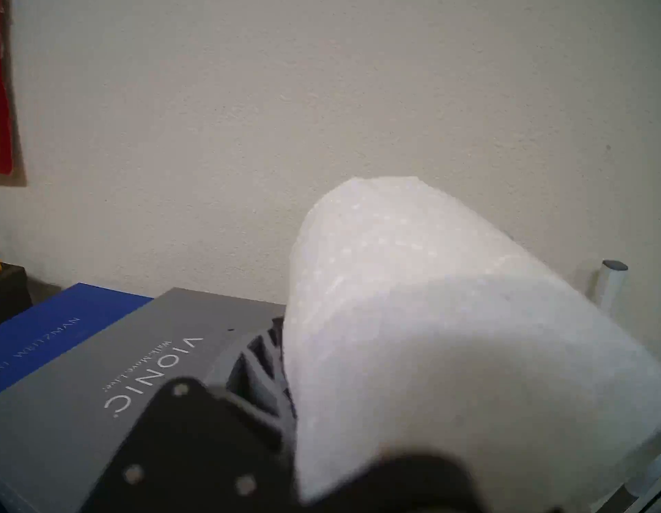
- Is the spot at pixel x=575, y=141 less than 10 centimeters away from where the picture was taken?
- no
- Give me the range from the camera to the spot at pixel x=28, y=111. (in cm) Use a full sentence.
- From the lens, the spot at pixel x=28, y=111 is about 39.7 centimeters away.
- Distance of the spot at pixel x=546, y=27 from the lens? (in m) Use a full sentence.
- Measured from the camera, the spot at pixel x=546, y=27 is 0.292 meters away.
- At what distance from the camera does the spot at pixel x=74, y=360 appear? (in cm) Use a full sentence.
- The spot at pixel x=74, y=360 is at a depth of 24.9 centimeters.
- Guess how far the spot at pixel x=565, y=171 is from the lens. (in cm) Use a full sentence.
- From the viewpoint of this photo, the spot at pixel x=565, y=171 is 35.2 centimeters away.
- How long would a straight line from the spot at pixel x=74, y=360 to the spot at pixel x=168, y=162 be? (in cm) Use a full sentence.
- As the crow flies, the spot at pixel x=74, y=360 to the spot at pixel x=168, y=162 is 26.1 centimeters.
